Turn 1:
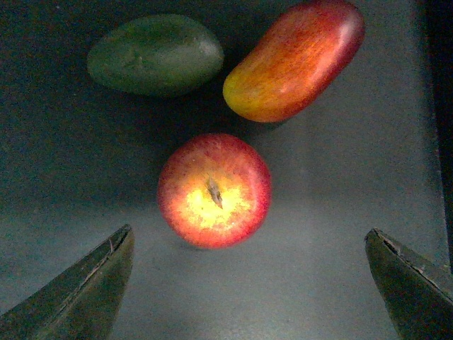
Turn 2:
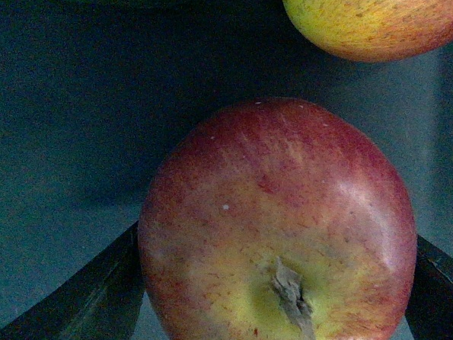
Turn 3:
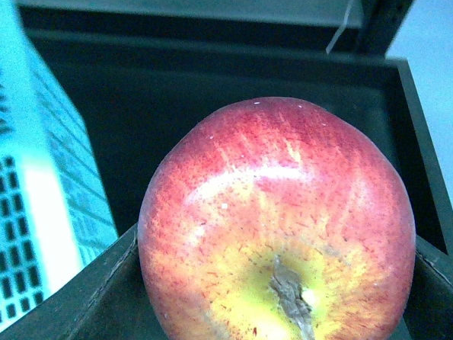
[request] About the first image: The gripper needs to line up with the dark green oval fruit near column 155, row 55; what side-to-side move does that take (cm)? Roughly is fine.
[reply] left by 6 cm
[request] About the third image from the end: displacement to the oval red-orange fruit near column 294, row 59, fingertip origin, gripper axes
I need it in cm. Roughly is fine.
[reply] right by 4 cm, up by 4 cm and forward by 13 cm
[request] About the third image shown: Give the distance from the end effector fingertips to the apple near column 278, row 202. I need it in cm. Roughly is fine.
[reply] 4 cm
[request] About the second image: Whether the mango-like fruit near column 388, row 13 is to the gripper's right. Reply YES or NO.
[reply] YES
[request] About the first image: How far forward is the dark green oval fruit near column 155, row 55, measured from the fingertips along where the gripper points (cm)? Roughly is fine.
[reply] 13 cm
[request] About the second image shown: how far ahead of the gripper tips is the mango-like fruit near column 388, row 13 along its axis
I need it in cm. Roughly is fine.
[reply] 1 cm
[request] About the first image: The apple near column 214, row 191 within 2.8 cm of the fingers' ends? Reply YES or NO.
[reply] NO
